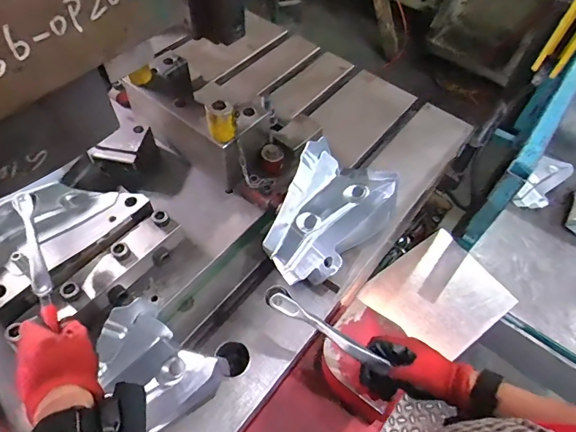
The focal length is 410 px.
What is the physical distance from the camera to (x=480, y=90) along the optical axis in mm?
2548

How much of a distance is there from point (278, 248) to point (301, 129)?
22.7 cm

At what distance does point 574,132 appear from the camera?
4.086 feet

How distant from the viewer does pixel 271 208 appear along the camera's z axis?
0.663 metres

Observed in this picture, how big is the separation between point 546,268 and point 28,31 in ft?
4.061

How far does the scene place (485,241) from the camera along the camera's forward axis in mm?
1188

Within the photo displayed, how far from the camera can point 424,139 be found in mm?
859

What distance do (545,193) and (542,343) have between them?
464mm

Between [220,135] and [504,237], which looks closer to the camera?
[220,135]

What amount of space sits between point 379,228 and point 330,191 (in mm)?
101

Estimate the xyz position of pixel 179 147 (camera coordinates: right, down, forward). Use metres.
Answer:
(-0.189, -0.119, 0.714)

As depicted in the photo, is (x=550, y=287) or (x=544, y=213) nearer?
(x=550, y=287)

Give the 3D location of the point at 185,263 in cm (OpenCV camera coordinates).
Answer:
(-15.6, 7.1, 62.1)

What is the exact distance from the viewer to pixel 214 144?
629mm

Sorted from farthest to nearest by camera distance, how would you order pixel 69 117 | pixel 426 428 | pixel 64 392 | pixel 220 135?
1. pixel 426 428
2. pixel 220 135
3. pixel 69 117
4. pixel 64 392

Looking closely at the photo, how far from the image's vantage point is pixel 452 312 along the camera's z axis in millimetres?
839

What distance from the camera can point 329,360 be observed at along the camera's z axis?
1.864ft

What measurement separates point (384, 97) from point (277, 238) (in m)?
0.479

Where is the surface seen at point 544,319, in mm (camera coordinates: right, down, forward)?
(647, 263, 1038)

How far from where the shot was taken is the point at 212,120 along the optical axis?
0.582 metres

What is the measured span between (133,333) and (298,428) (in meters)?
0.321

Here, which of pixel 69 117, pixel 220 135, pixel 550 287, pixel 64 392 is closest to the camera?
pixel 64 392

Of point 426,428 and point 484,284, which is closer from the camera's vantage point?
point 426,428
